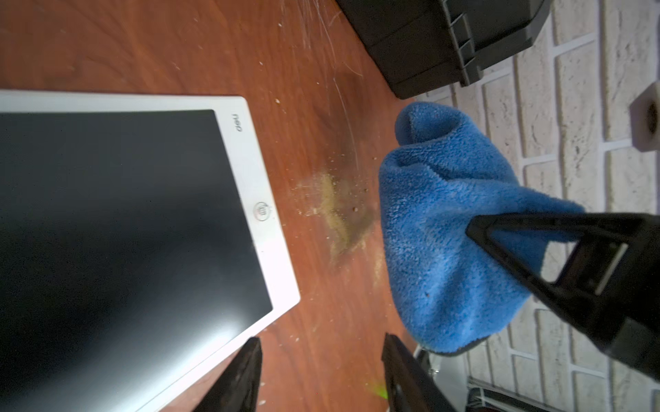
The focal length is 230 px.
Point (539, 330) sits 45 centimeters from the camera.
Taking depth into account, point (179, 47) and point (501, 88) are 47 centimeters apart.
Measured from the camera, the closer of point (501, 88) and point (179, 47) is point (179, 47).
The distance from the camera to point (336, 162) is 25 centimeters.
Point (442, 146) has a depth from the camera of 17 centimeters.
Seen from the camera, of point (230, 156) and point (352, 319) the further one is point (352, 319).
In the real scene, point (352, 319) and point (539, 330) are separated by 45 centimeters, point to point.
